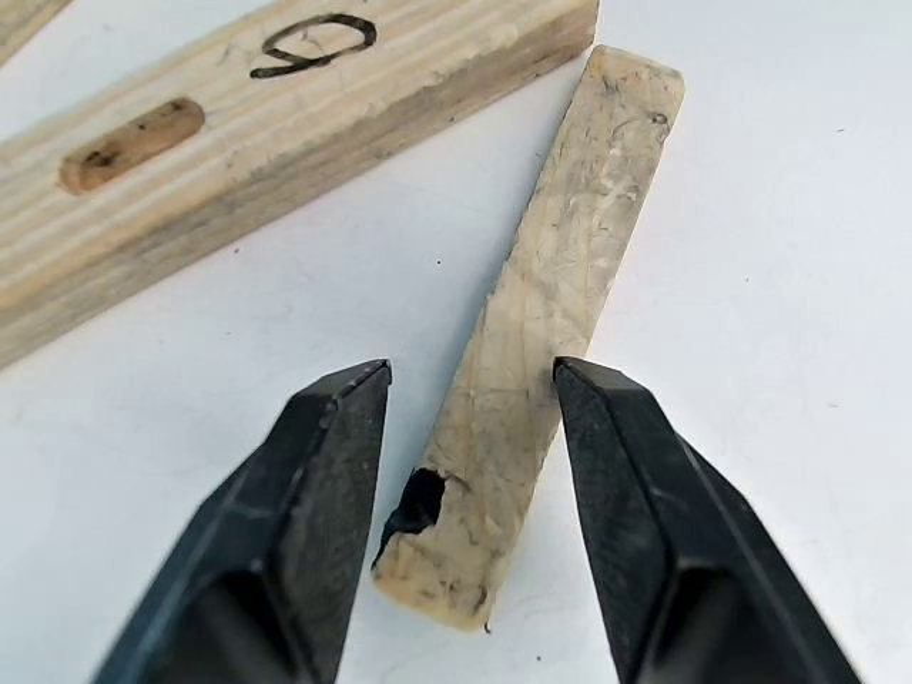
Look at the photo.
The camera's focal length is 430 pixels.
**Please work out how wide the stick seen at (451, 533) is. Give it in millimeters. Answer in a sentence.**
It's about 25 mm across.

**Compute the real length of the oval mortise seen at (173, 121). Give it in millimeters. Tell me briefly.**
Estimated 39 mm.

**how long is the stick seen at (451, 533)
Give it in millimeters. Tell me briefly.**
Estimated 148 mm.

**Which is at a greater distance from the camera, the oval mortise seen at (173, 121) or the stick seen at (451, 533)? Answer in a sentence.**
I think the oval mortise.

